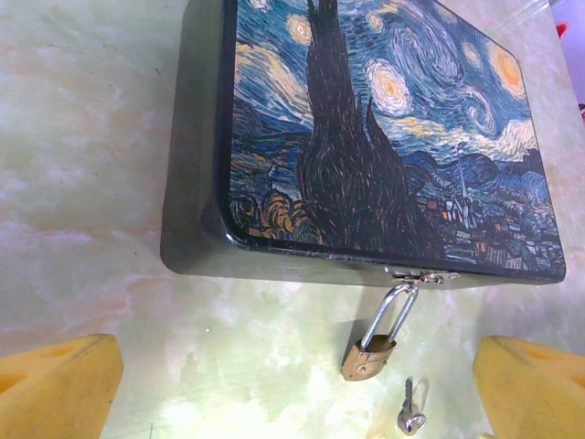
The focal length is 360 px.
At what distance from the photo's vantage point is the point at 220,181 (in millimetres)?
118

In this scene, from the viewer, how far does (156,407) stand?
16.6cm

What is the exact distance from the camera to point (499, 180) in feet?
0.708

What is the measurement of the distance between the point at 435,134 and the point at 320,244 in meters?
0.104

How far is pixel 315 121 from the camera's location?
14.8cm

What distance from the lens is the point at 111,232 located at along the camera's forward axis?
175mm

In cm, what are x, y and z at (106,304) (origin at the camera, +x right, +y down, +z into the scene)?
(-8.7, 3.9, 16.6)

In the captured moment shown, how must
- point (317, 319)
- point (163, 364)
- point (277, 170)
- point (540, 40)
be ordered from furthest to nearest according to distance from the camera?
point (540, 40)
point (317, 319)
point (163, 364)
point (277, 170)

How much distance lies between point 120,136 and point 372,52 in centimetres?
13.7

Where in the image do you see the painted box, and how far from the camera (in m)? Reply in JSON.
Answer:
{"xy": [366, 137], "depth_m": 0.162}

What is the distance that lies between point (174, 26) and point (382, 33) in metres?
0.128

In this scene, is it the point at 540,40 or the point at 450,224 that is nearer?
the point at 450,224

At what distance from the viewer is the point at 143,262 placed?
0.588ft

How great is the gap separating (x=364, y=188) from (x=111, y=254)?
12.3cm

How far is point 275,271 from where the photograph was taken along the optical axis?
175mm

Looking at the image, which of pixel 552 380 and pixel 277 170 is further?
pixel 277 170

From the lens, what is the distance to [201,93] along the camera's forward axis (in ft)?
0.482

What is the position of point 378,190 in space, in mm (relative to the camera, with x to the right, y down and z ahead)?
(38, -13, 158)
